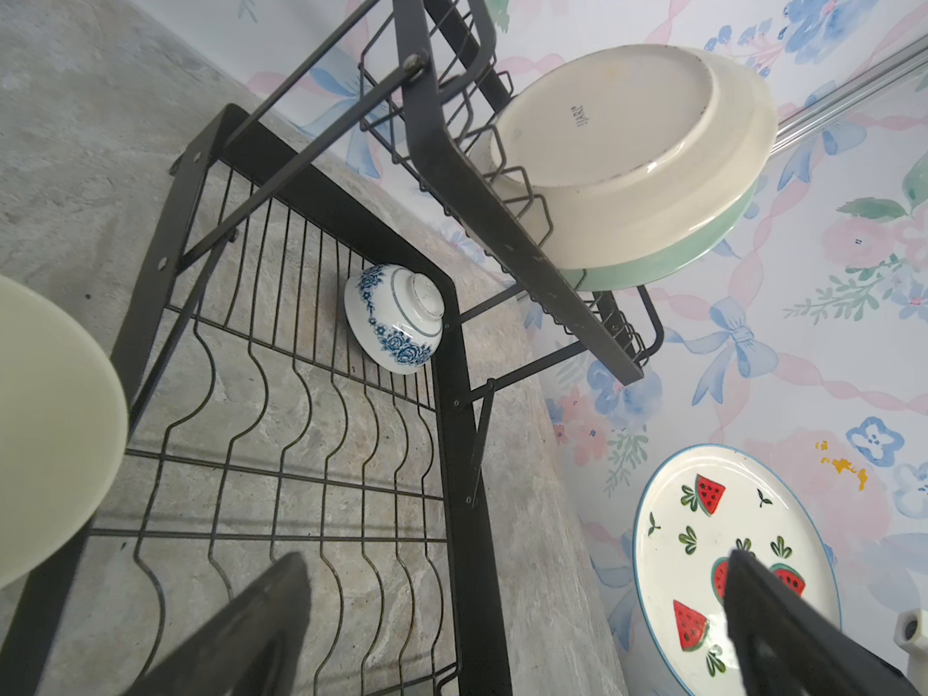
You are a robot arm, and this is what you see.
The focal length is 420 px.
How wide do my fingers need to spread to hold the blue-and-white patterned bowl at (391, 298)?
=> Roughly 92 millimeters.
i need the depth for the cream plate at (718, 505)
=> Roughly 397 millimeters.
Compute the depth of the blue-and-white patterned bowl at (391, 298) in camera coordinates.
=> Roughly 403 millimeters.
